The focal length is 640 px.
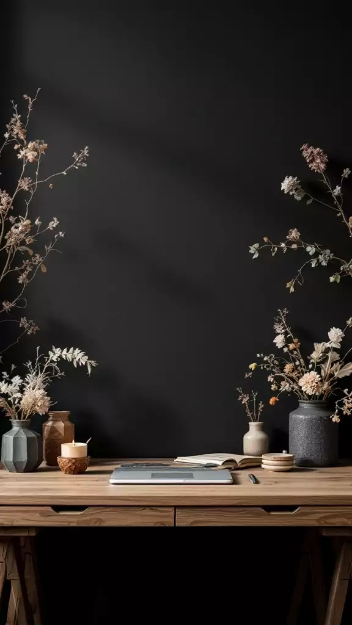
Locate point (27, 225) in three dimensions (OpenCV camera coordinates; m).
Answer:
(-0.61, -0.35, 2.62)

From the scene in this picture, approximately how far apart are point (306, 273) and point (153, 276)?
0.67 meters

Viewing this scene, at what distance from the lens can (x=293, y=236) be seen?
8.96ft

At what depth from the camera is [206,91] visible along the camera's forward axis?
2.83 metres

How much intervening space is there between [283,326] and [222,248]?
17.1 inches

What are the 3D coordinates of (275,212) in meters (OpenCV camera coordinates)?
(0.43, -0.44, 2.81)

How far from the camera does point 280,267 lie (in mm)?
2809

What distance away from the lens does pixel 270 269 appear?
2.81 metres

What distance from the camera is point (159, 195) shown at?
9.25ft

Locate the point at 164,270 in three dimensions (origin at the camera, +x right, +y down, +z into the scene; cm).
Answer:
(-5, -19, 281)

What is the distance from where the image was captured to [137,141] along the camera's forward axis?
2.83 m

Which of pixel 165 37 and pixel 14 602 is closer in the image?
pixel 14 602

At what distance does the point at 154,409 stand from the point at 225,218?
0.89m

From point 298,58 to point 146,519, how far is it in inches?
80.7

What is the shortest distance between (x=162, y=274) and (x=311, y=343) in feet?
2.35

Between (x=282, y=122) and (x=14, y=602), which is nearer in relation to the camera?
(x=14, y=602)

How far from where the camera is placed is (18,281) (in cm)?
281

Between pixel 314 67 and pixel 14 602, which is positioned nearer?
pixel 14 602

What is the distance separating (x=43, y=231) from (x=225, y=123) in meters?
0.93

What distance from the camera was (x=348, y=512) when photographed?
2.02 m

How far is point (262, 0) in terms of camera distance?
2.85 m
